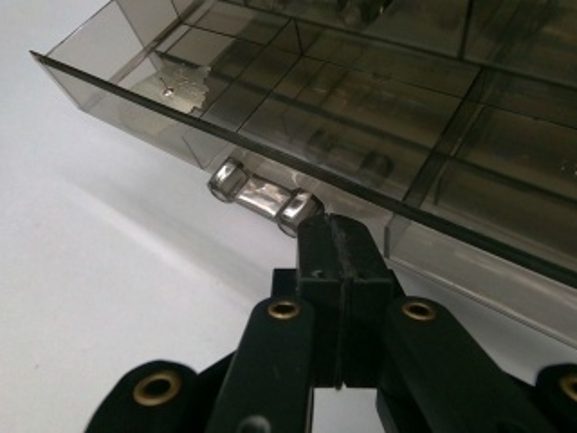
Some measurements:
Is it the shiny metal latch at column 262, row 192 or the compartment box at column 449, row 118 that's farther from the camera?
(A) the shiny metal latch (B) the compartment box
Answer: B
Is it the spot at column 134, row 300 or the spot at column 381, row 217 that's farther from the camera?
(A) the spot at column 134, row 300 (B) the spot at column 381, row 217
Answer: A
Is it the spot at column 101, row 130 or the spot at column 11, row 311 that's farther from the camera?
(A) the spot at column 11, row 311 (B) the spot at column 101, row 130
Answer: B
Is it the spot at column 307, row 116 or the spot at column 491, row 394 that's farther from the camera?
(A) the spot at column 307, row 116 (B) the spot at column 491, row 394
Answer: A
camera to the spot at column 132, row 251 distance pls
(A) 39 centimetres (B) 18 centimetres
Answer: B
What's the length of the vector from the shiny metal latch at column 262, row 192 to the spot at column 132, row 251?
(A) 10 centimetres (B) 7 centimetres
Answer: A
